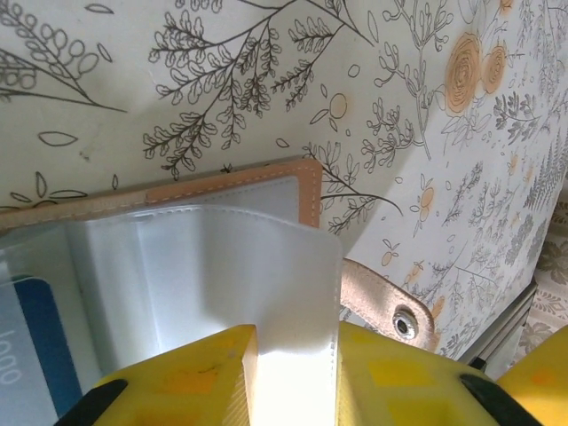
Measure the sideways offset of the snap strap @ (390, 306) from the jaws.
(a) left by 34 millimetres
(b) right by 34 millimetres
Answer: (b) right by 34 millimetres
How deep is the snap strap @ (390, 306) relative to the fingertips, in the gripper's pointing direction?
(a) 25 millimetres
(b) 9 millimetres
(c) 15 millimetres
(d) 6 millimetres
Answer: (a) 25 millimetres
